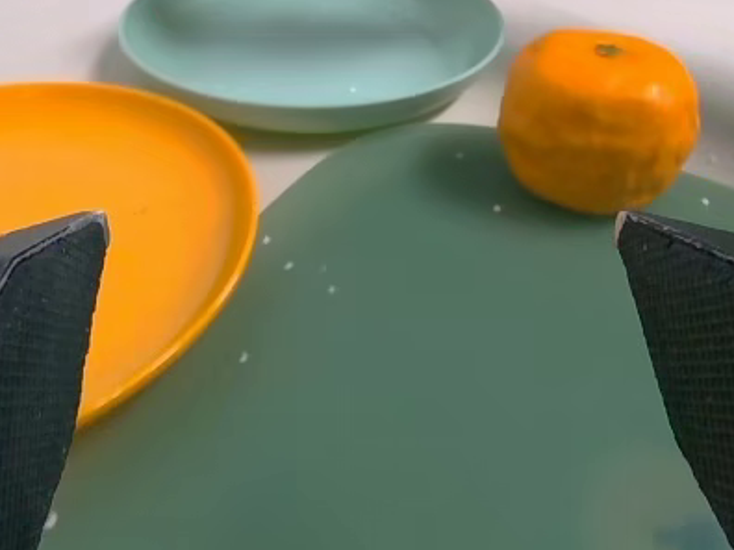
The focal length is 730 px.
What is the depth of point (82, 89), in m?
0.32
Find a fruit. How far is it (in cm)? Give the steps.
Location: (599, 123)
Edges: (501, 106), (695, 139)
Size in the image = sqrt((695 - 501)^2 + (139 - 106)^2) = 197 px
Real size: about 6.5 cm
Depth = focal length * real size / size in the image = 730 * 6.5 / 197 = 24.1 cm
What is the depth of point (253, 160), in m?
0.31
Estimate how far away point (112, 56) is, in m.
0.39
